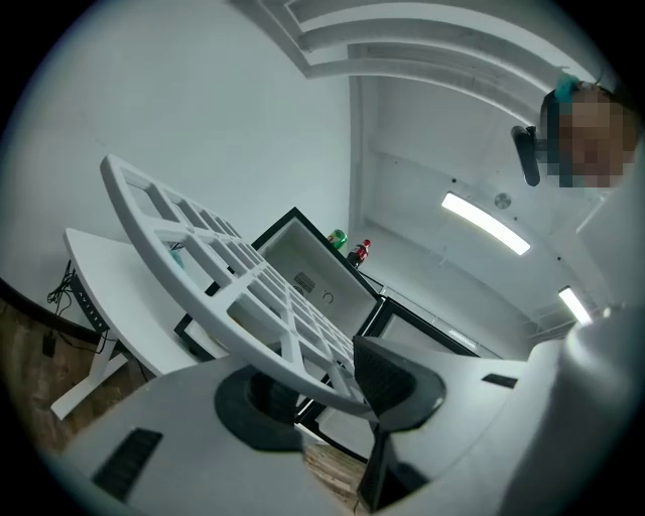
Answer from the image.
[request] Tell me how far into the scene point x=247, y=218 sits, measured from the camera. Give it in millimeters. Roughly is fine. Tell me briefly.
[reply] Around 907 mm.
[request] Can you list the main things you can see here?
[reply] There is a white grid-like rack, a white table, dark-framed monitors or panels, a green item and a red-labelled bottle, some black cables, ceiling lights and a person with a blurred face.
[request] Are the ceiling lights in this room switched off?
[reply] No, they're lit.
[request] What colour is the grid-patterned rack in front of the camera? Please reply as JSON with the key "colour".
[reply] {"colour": "white"}
